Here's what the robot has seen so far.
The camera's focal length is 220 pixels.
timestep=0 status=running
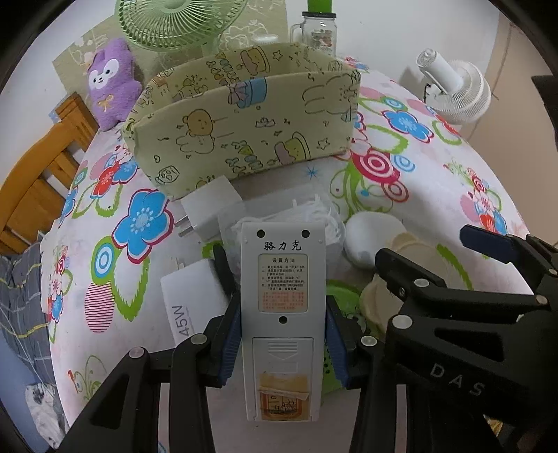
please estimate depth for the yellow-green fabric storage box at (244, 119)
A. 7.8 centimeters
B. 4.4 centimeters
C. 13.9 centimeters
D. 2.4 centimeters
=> C
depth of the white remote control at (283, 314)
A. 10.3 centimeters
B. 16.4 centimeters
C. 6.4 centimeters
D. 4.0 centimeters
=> A
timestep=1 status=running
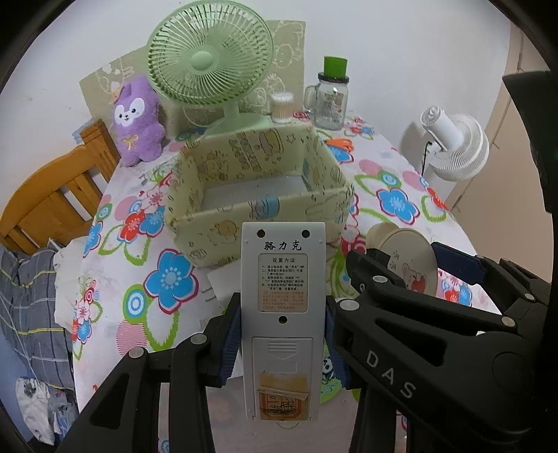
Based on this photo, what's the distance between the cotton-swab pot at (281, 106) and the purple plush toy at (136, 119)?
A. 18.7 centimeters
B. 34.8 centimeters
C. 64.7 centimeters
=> B
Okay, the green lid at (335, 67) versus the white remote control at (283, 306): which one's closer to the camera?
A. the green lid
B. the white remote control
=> B
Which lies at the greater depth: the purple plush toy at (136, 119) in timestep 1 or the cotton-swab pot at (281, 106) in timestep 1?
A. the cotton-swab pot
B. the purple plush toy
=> A
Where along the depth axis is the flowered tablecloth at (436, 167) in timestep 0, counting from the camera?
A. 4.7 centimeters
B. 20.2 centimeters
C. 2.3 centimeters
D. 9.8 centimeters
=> B
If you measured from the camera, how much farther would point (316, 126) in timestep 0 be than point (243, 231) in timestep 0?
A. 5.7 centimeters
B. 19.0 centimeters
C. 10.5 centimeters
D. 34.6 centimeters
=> A
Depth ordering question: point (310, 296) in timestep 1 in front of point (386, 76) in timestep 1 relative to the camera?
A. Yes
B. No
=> A
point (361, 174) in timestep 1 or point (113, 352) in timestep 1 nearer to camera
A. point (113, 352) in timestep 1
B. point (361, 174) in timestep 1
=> A
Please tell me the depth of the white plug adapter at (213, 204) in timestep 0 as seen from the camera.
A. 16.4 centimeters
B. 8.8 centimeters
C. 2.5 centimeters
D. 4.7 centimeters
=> A
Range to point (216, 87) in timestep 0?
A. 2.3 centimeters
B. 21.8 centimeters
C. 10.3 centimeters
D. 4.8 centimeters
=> B
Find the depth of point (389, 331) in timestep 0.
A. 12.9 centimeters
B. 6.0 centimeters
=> B
